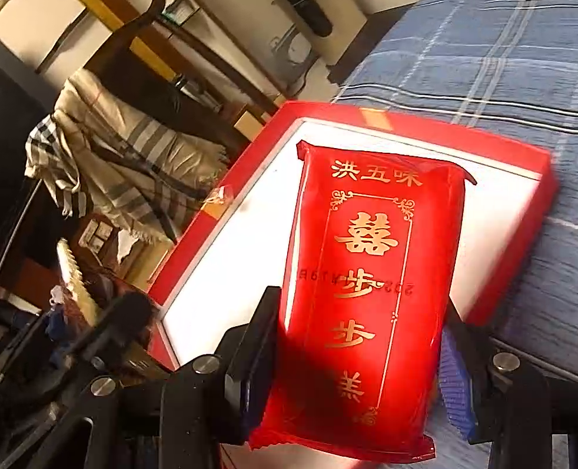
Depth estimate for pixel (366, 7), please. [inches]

72.7

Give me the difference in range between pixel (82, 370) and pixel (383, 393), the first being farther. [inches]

1.3

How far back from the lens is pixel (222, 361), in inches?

3.4

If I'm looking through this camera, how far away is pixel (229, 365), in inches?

3.3

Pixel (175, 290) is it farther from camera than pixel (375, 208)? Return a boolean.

True

